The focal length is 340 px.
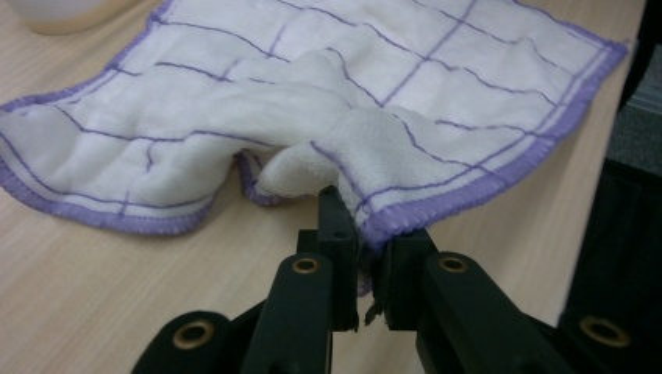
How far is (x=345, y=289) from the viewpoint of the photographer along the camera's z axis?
75 millimetres

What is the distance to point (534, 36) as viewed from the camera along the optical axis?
0.20 meters

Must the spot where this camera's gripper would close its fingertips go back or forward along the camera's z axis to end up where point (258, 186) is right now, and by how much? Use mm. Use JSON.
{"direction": "forward", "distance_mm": 33}

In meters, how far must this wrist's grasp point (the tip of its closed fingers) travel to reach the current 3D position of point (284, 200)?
0.04

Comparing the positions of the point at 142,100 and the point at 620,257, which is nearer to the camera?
the point at 142,100

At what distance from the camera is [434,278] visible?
0.07 meters

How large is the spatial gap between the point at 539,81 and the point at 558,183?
62mm

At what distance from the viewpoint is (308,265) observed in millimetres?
72

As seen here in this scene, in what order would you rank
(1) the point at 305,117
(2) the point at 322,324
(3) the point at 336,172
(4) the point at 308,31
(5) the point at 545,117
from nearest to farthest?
(2) the point at 322,324 → (3) the point at 336,172 → (1) the point at 305,117 → (5) the point at 545,117 → (4) the point at 308,31

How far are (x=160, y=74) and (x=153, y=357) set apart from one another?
181 millimetres

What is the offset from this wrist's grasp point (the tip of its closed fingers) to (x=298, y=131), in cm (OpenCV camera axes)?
(-2.1, -2.8, 1.2)

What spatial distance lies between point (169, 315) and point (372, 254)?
0.292 feet

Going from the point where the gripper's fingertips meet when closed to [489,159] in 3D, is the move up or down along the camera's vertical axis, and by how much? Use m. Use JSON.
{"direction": "up", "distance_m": 0.019}

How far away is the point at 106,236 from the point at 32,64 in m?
0.14

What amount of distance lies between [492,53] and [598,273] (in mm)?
149

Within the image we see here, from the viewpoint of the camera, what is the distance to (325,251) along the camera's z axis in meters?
0.08

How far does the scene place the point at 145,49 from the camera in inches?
8.04

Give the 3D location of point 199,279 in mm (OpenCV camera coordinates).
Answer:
(-53, 37, 134)

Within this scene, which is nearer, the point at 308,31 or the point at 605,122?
the point at 605,122

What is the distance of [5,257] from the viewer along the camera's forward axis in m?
0.14

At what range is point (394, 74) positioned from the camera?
18.6 cm

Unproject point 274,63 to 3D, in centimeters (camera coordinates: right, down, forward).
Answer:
(-3.3, -7.3, 19.7)

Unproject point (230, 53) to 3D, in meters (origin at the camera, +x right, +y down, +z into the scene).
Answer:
(-0.060, -0.080, 0.201)

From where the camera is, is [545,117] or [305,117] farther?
[545,117]

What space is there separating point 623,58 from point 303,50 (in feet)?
0.60

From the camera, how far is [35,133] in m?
0.17

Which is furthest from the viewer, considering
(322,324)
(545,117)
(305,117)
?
(545,117)
